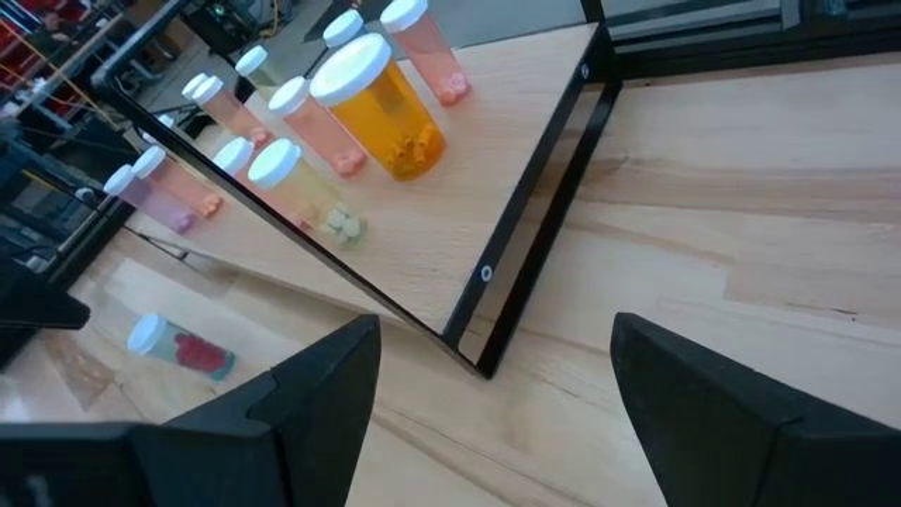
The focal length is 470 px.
(1) How far forward along the gripper's pointing direction does the cap at (355, 65) sit relative to the gripper's fingertips? Use a full sentence.
Solution: Looking down the gripper's axis, the fingertips are behind the cap at (355, 65) by 11.5 centimeters.
(2) How big is the sideways gap from the hand to the cap at (355, 65), and which way? Use a full sentence.
Solution: In the left-right direction, the cap at (355, 65) is displaced from the claw by 5.0 centimeters left.
(3) Given the gripper's current pointing direction, how far ahead of the fingertips is the pink medicine bottle at (408, 21)? Use a full sentence.
Solution: The forward distance from the fingertips along the approach axis to the pink medicine bottle at (408, 21) is 14.6 centimeters.
(4) On which side, left or right, of the fingers is the pink medicine bottle at (408, 21)? Use a full sentence.
Solution: Relative to my fingers, the pink medicine bottle at (408, 21) is on my left.
